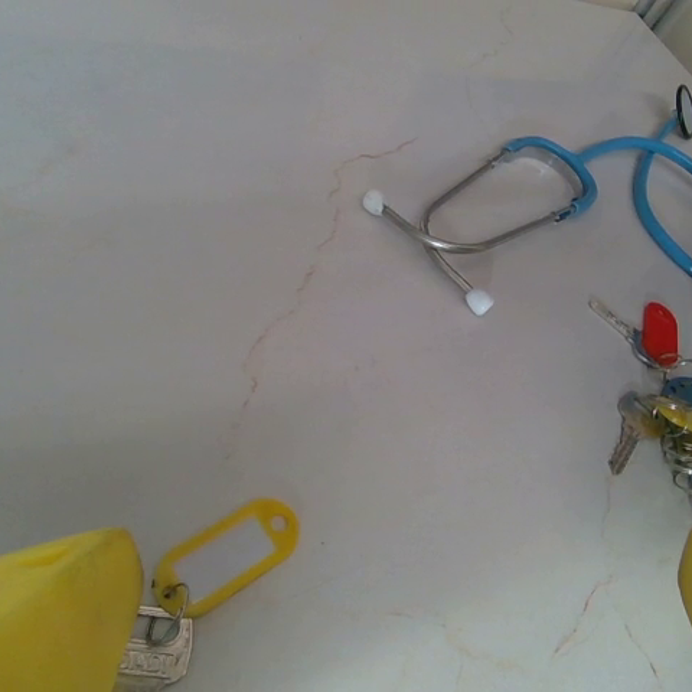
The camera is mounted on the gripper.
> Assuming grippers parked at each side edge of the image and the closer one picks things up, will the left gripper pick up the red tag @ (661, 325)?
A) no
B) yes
A
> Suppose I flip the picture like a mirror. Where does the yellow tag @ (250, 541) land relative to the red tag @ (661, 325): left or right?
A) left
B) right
B
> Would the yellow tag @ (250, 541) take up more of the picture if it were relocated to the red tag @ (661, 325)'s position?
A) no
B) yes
A
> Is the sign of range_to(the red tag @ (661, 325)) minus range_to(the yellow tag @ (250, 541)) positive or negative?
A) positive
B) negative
A
